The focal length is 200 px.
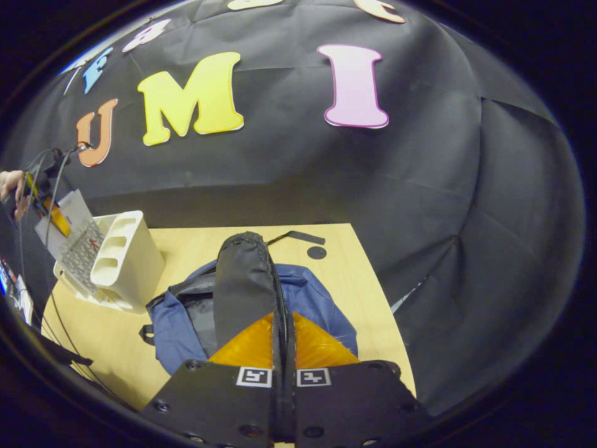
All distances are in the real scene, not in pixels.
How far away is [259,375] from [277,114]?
56.5cm

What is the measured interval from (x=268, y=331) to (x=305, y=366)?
0.041m

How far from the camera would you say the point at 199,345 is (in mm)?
290

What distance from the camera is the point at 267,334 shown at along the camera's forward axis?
0.336 ft

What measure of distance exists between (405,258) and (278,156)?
0.589 meters

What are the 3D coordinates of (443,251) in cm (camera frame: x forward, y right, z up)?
(62.8, 55.3, -10.0)

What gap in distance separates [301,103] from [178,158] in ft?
1.324

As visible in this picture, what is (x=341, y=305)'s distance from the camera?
422 mm

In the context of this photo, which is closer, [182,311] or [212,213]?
[182,311]

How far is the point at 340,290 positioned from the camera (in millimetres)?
462

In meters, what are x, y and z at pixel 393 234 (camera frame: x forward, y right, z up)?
(0.646, 0.324, -0.032)

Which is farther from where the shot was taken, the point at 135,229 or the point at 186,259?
the point at 186,259

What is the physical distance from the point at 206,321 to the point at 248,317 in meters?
0.279

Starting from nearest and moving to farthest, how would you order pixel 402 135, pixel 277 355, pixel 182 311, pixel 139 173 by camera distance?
pixel 277 355 < pixel 182 311 < pixel 402 135 < pixel 139 173

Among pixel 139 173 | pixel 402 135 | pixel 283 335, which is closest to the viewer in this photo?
pixel 283 335

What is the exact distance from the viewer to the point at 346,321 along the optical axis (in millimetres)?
345

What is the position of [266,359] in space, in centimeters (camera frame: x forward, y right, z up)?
(7.6, -1.4, -7.2)

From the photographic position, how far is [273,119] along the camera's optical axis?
0.471 m

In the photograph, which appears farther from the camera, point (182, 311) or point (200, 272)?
point (200, 272)

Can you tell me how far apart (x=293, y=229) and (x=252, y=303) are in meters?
0.538

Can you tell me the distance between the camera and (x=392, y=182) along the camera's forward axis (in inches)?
21.73

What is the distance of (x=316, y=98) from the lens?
0.429m

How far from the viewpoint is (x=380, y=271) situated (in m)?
0.744
